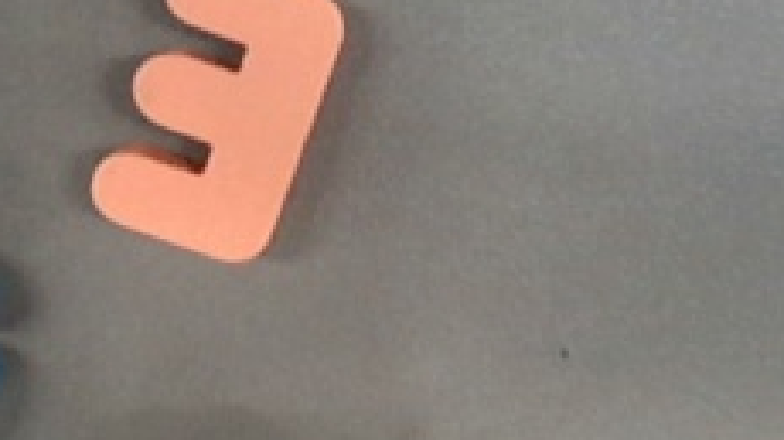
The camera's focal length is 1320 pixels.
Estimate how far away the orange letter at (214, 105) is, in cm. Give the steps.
True size ≈ 2.0 cm
Edges: (137, 78), (307, 139)
Size in the image = √((307 - 137)² + (139 - 78)²) = 181 px
Depth = focal length × true size / size in the image = 1320 × 2.0 / 181 = 14.6 cm
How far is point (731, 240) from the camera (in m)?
0.15
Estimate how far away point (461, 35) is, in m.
0.15
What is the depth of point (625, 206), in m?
0.15
